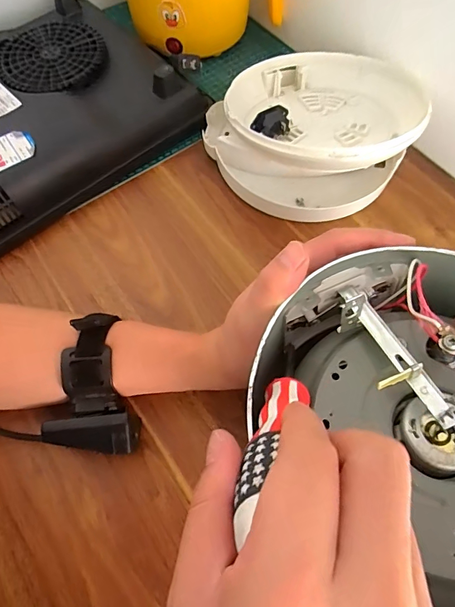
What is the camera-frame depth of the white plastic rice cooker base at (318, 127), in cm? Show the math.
Edges: (202, 132), (424, 131)
Real size across the view: about 24.2 cm
Apparent size = sqrt((424 - 202)^2 + (132 - 131)^2) = 222 px
Focal length: about 410 px
Depth = focal length * real size / apparent size = 410 * 24.2 / 222 = 44.7 cm
